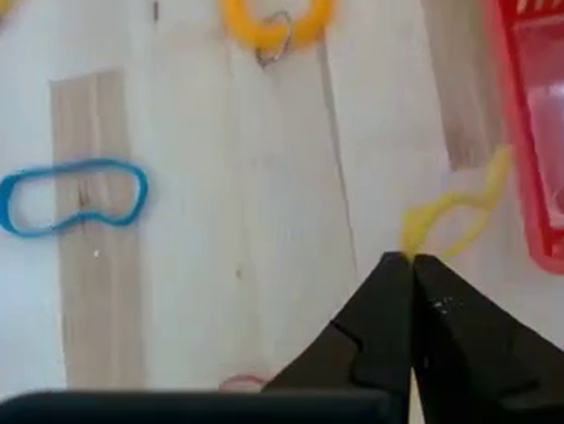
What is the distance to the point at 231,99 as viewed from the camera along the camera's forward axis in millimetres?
251

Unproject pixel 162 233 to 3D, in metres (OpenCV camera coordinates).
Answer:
(-0.051, 0.009, 0.255)

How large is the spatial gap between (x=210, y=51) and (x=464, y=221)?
13.4 centimetres

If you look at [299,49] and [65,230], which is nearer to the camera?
[299,49]

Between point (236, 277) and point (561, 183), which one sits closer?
point (561, 183)

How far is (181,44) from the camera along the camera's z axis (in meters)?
0.260

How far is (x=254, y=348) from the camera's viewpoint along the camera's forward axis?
239 millimetres

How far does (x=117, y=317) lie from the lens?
257 mm

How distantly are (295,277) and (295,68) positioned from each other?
0.089 meters

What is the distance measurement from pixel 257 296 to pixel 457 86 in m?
0.120

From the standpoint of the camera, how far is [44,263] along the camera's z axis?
269 mm

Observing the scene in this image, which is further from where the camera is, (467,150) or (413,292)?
(467,150)

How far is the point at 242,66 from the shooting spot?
0.251 metres

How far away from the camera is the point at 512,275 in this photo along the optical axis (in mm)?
212

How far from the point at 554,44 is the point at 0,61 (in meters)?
0.254

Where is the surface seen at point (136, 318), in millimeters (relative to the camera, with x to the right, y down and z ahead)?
(-61, 45, 255)

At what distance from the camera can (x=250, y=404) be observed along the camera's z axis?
3.7cm
